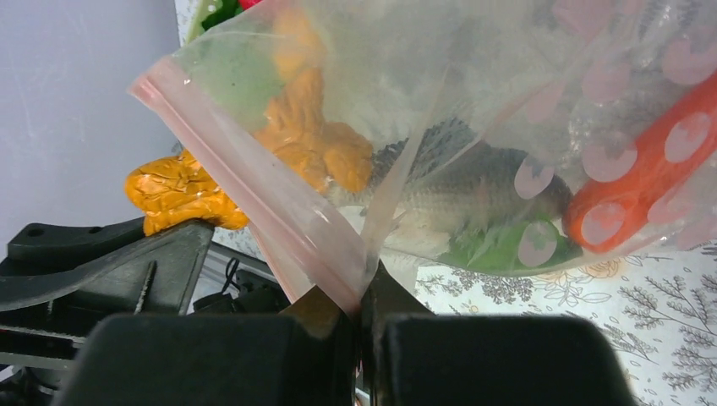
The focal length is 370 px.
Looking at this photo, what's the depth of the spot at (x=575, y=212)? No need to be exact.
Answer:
259 mm
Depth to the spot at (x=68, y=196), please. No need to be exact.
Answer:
612 mm
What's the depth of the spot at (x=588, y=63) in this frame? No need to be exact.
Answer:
269 mm
